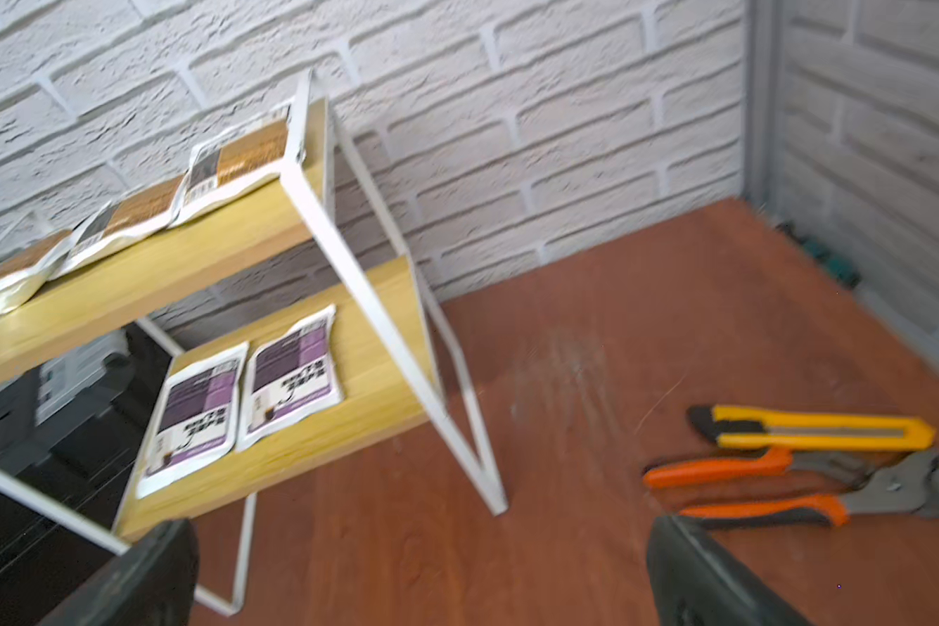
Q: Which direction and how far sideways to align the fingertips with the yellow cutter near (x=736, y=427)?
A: right: 27.0 cm
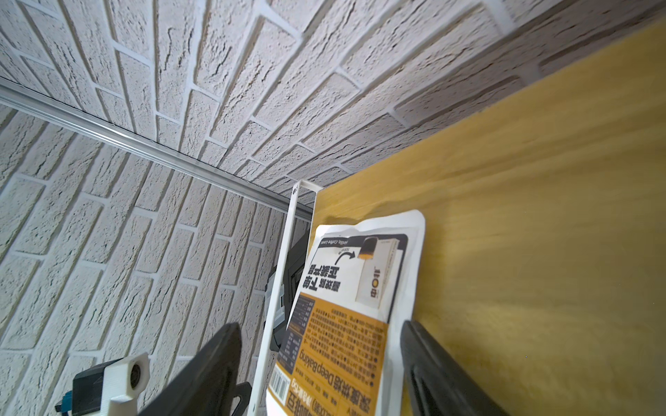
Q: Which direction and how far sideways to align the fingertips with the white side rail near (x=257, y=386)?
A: left: 4.3 cm
